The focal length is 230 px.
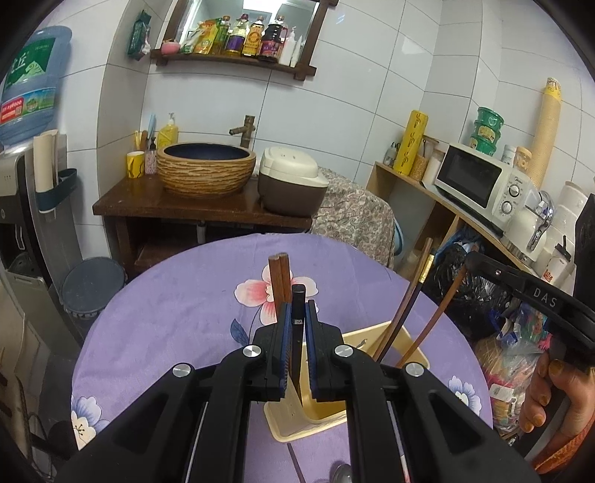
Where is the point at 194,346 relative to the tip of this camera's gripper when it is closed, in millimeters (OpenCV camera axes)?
(-155, 111, 165)

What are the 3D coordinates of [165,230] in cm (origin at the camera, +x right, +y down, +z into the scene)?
(-62.6, -8.9, 94.8)

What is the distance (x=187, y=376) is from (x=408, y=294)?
0.222 m

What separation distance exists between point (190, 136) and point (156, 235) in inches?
19.50

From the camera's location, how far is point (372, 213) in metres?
0.841

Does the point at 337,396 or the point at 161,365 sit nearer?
the point at 337,396

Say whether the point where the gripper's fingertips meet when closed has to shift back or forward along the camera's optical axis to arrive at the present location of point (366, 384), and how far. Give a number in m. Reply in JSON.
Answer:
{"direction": "back", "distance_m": 0.070}

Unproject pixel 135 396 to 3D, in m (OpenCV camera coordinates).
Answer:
(-0.216, 0.194, 0.196)

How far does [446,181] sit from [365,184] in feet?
1.713

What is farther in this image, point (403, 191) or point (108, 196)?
point (403, 191)

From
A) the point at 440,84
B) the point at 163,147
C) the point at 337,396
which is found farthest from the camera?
the point at 440,84

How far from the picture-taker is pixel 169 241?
2.966ft

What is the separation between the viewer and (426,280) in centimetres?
80.5

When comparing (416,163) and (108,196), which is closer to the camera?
(108,196)

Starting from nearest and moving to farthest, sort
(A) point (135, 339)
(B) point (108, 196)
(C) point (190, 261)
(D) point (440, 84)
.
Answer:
1. (A) point (135, 339)
2. (C) point (190, 261)
3. (B) point (108, 196)
4. (D) point (440, 84)

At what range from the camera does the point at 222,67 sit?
2.449ft

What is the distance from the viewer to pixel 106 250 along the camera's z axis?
686mm

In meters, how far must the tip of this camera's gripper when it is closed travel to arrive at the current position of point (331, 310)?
0.320

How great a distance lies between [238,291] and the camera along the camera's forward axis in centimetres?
41.3

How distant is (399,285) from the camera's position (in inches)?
21.68

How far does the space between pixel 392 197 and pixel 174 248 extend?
4.141 ft

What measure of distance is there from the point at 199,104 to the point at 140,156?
14.03 inches

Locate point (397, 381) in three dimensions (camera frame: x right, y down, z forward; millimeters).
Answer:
(35, 47, 66)

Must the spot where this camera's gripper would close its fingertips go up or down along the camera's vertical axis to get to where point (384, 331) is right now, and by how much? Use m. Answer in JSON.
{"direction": "down", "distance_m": 0.056}

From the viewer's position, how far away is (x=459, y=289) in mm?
643

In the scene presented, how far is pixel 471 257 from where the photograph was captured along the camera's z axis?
0.162 metres

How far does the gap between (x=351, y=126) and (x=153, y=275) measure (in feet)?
3.732
